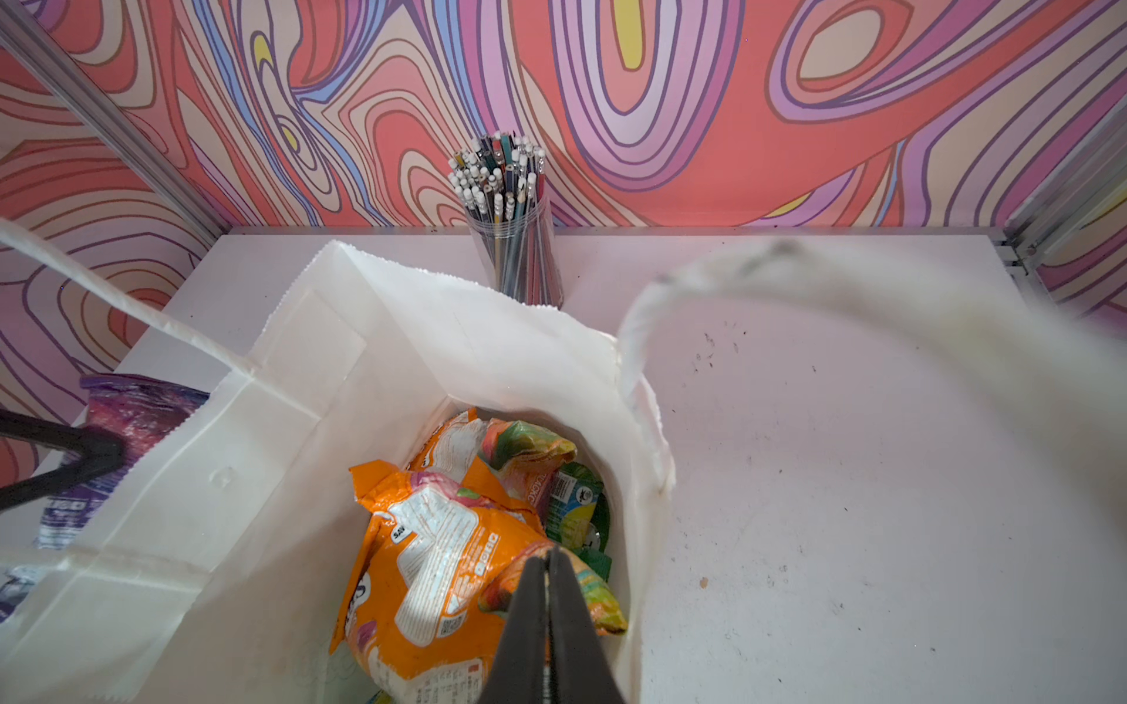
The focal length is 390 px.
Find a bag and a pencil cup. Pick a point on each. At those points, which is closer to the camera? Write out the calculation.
Bag: pixel (185, 605), depth ≈ 15.8 cm
Pencil cup: pixel (514, 245), depth ≈ 39.2 cm
Comparison: 15.8 < 39.2
Answer: bag
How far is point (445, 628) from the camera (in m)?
0.170
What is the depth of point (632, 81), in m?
0.431
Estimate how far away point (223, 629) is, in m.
0.175
